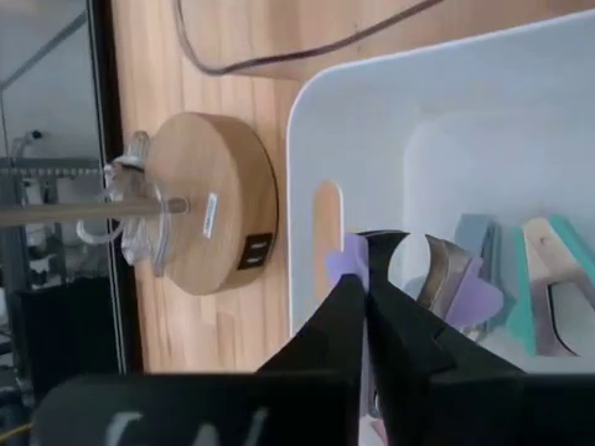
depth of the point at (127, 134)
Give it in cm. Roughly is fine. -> It's about 46 cm away.
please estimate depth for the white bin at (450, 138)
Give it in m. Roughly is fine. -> The depth is 0.20 m.
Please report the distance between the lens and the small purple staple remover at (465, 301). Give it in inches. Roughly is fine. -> The depth is 5 in.
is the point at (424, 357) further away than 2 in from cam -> yes
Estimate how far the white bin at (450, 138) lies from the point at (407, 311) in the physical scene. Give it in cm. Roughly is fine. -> That's roughly 15 cm.
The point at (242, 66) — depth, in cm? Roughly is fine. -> 31 cm, roughly.
